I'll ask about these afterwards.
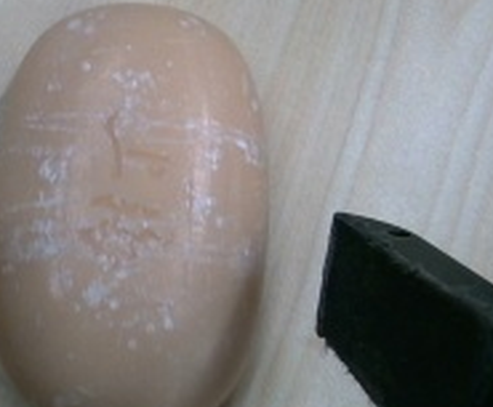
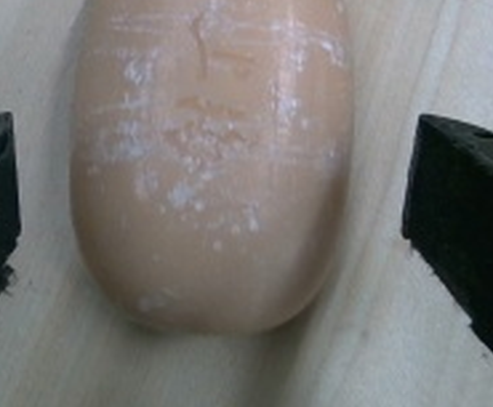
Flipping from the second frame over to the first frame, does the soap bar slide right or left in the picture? left
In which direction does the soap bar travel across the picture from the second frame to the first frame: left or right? left
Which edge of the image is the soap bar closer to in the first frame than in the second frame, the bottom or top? bottom
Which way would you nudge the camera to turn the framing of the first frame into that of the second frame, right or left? left
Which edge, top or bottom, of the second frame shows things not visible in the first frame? bottom
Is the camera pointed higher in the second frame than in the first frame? no
